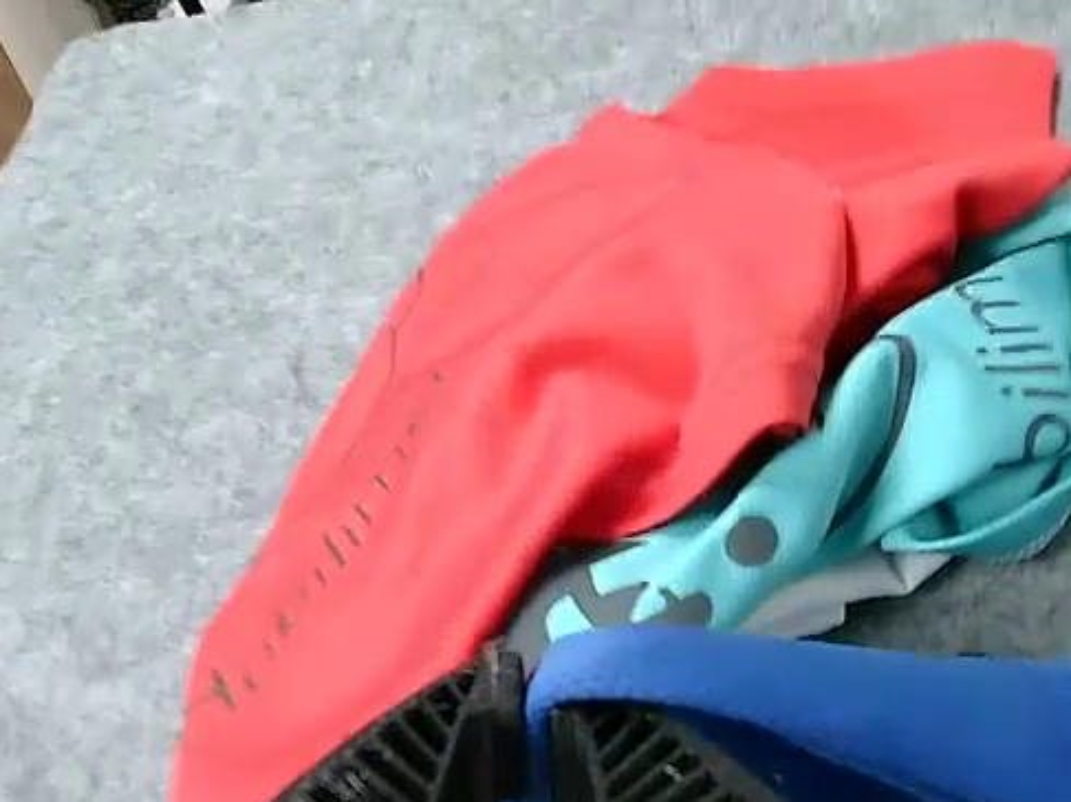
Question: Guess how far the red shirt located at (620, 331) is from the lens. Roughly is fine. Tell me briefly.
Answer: Close to 19 cm.

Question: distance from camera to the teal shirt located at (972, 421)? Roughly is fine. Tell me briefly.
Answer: 18 cm from the camera.

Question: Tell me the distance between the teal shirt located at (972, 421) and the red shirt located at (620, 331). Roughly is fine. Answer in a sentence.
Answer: They're about 7 cm apart.

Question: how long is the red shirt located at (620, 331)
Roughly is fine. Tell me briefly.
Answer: About 24 cm.

